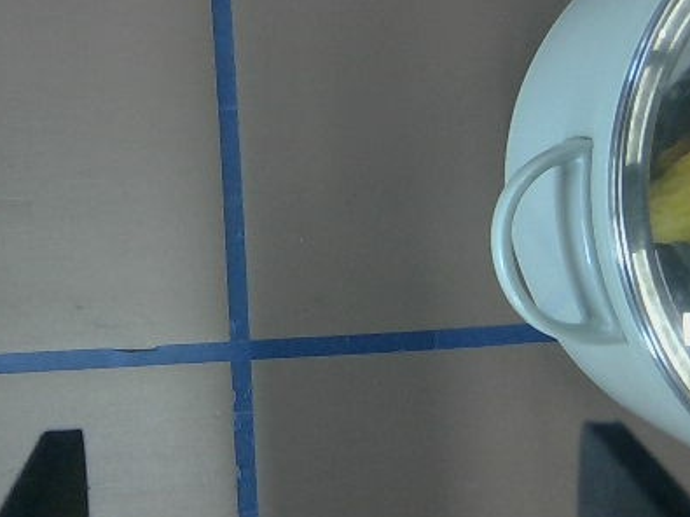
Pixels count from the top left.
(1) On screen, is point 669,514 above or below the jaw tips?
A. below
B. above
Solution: A
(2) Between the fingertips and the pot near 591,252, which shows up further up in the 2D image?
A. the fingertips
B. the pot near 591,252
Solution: B
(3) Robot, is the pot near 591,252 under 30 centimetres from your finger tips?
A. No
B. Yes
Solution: B
